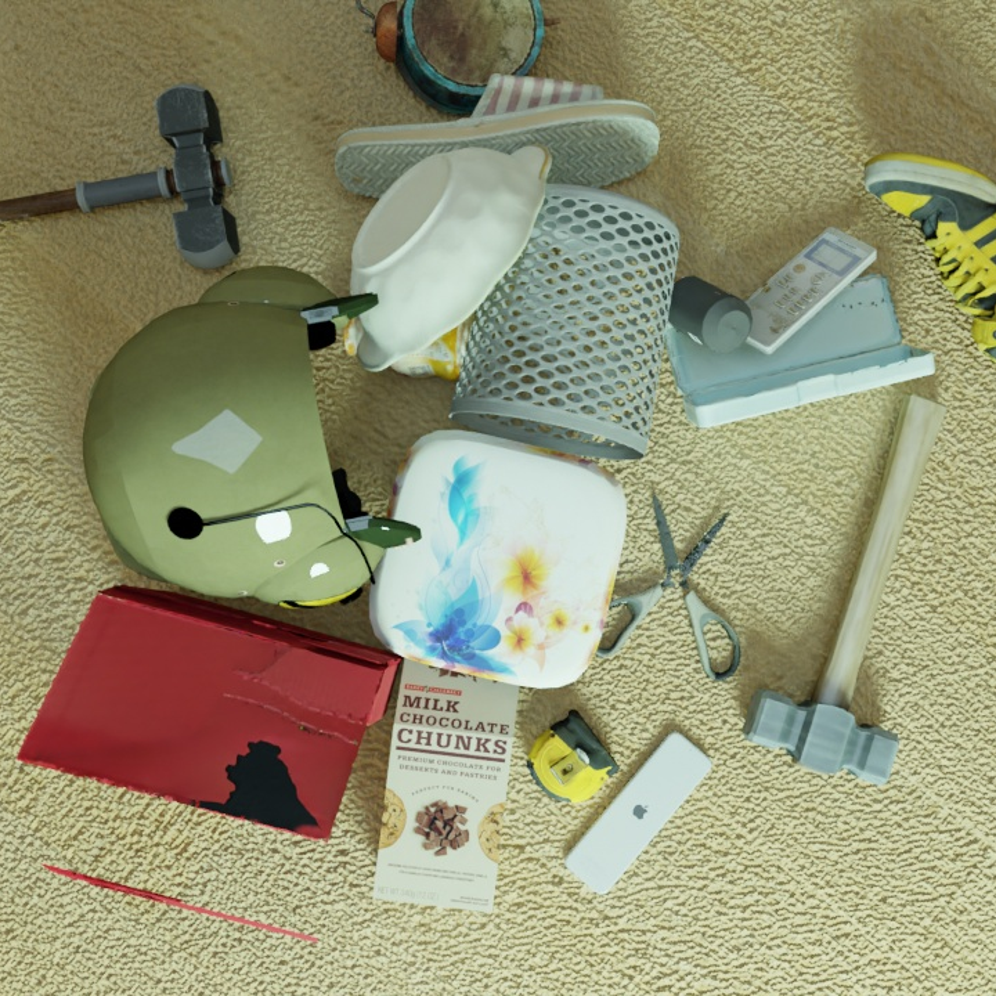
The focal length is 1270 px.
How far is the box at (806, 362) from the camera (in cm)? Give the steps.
Edges: (687, 416), (933, 355)
Actual size across the view: about 20.8 cm
Size in pixels = sqrt((933 - 687)^2 + (416 - 355)^2) = 253 px
Depth = focal length * actual size / size in pixels = 1270 * 20.8 / 253 = 104.4 cm
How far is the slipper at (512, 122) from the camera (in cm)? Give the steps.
Edges: (336, 145), (658, 126)
Actual size across the view: about 26.1 cm
Size in pixels = sqrt((658 - 336)^2 + (145 - 126)^2) = 323 px
Depth = focal length * actual size / size in pixels = 1270 * 26.1 / 323 = 102.6 cm
